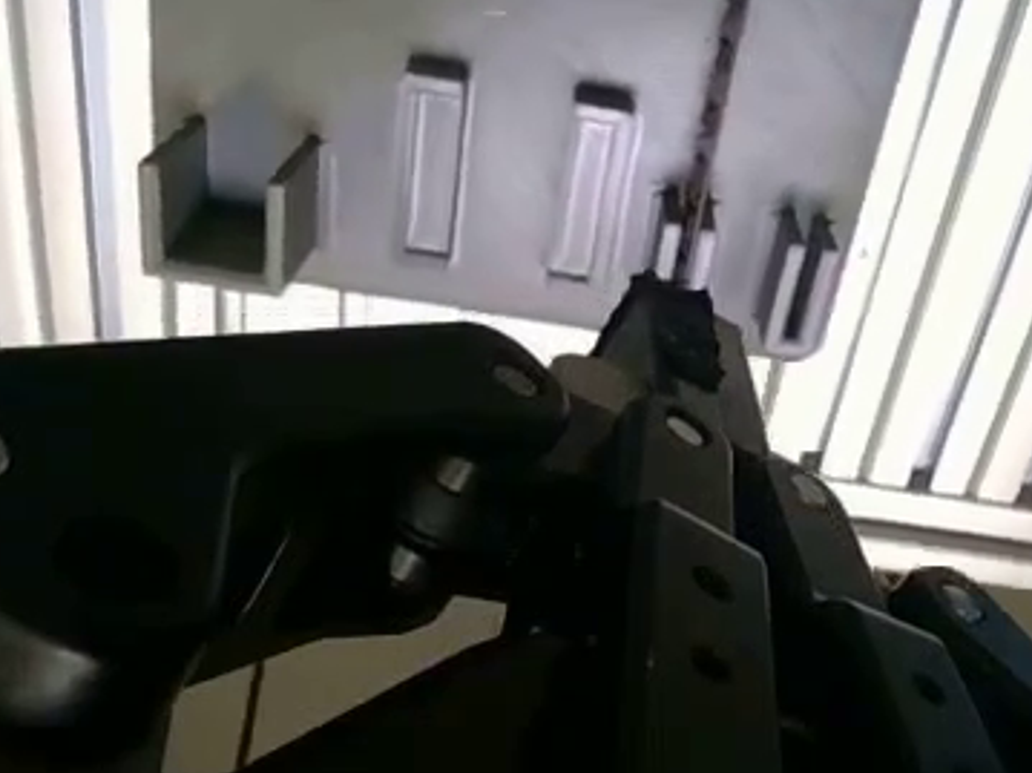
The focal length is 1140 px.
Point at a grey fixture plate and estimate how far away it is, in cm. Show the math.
Pixel: (487, 38)
Edge pixels: (153, 35), (906, 35)
Size in the image = 906 - 153 = 753 px
Physical size ≈ 20.9 cm
Distance = focal length · physical size / size in the image = 1140 · 20.9 / 753 = 31.6 cm
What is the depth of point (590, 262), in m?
0.340
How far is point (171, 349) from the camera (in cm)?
8.8
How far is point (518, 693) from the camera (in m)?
0.082
